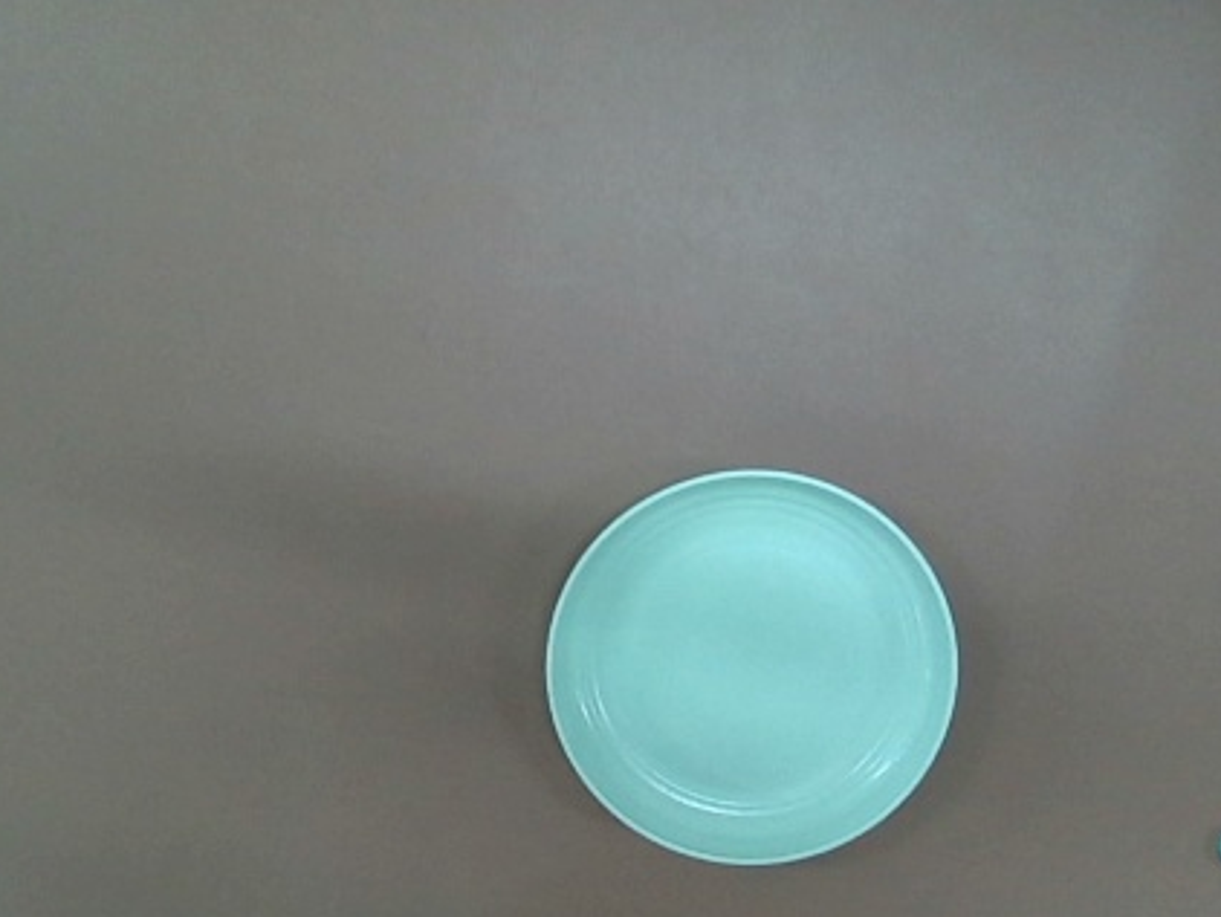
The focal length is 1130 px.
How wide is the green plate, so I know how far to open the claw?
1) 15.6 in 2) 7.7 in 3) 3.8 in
2

